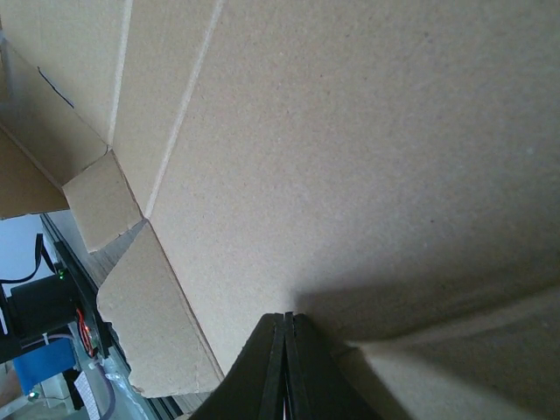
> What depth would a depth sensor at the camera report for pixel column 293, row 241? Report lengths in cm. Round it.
9cm
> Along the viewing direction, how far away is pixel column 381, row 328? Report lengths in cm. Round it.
7cm
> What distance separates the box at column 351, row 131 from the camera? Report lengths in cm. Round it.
7cm
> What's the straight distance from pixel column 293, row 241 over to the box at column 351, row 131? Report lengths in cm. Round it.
3cm
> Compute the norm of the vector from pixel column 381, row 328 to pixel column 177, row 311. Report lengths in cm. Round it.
11cm
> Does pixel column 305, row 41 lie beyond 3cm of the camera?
Yes
